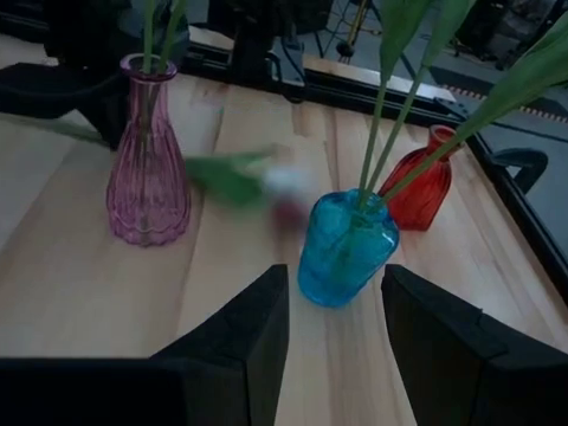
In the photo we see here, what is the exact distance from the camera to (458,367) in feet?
0.21

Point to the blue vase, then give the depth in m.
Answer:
[347,250], 0.273 m

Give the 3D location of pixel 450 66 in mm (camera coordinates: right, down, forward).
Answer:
(1527, -1342, 3433)

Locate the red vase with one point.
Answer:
[423, 178]

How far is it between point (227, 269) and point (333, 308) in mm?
94

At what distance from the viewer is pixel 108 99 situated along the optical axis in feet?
1.03

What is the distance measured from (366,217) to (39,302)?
23.3 cm

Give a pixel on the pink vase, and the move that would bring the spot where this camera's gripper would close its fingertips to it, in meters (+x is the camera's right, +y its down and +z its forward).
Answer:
(148,166), offset (-0.116, -0.054, 0.181)

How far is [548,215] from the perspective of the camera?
2.08 metres

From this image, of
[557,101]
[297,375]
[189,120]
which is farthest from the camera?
[557,101]

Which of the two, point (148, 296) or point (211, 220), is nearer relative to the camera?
point (148, 296)

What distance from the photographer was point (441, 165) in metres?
0.37

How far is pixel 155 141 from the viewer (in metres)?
0.28

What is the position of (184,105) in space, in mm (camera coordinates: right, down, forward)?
(-125, -134, 488)

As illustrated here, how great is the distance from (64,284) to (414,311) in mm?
276

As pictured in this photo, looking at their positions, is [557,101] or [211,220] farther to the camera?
[557,101]

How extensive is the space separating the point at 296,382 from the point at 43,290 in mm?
190

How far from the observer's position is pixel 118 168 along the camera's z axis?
296 mm

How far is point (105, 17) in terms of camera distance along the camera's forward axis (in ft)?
0.95

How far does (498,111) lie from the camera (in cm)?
17.5
